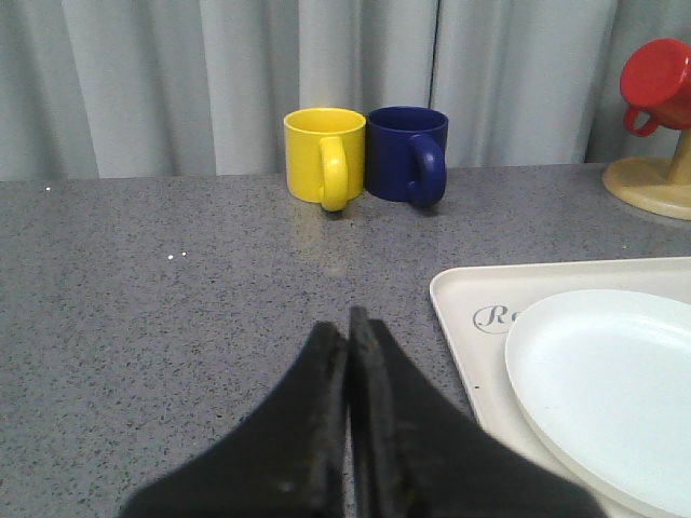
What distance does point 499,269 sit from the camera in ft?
1.46

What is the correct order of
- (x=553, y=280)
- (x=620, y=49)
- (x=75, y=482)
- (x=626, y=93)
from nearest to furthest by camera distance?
(x=75, y=482)
(x=553, y=280)
(x=626, y=93)
(x=620, y=49)

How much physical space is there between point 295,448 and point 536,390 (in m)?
0.31

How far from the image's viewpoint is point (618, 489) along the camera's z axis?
27.0cm

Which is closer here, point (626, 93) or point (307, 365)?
point (307, 365)

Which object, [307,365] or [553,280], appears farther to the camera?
[553,280]

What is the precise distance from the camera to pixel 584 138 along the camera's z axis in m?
0.66

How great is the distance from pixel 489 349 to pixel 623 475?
0.11 metres

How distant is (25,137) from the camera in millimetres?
620

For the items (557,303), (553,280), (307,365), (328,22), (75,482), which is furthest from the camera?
(328,22)

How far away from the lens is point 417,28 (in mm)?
575

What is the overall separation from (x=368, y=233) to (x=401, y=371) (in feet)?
1.40

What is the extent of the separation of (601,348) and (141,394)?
311 millimetres

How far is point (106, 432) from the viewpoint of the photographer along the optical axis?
12.36 inches

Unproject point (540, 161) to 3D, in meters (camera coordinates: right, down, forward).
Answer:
(0.243, -0.093, 0.668)

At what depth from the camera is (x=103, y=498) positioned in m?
0.28

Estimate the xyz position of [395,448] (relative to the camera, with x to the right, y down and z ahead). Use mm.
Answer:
(7, 28, 71)

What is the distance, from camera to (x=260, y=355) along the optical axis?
368mm

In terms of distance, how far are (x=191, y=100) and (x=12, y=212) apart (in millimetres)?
224

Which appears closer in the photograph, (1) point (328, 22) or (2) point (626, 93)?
(2) point (626, 93)

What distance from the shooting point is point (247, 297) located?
1.403ft

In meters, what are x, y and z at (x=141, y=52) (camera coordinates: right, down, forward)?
(-0.221, -0.198, 0.578)

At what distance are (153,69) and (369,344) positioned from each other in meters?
0.57
